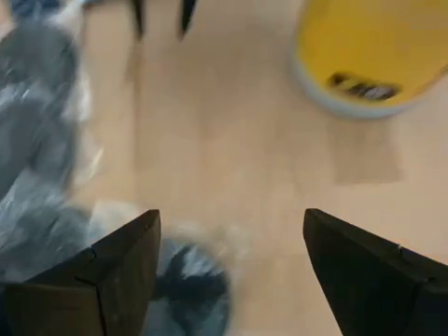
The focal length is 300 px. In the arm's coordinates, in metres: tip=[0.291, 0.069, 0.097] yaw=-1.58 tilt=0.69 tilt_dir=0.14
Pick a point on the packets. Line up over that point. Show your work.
Packets: pixel (8, 153)
Going straight down, the gripper lands at: (235, 244)
Offset right in the picture ≈ -0.162 m
Offset up in the picture ≈ 0.064 m
Picture right, in the arm's axes = (cos(yaw), sin(yaw)) = (cos(-1.58), sin(-1.58)) = (-0.009, -1.000)
Picture up, in the arm's axes = (-sin(yaw), cos(yaw)) = (1.000, -0.009)
Move = offset right × picture right + offset up × picture up = -0.162 × (-0.009, -1.000) + 0.064 × (1.000, -0.009) = (0.065, 0.161) m
New position = tip + move = (0.291, 0.069) + (0.065, 0.161) = (0.356, 0.230) m
Length of the move = √(0.065² + 0.161²) = 0.174 m
Lined up to begin with (within 0.02 m)? 0.174 ≥ 0.02, so no
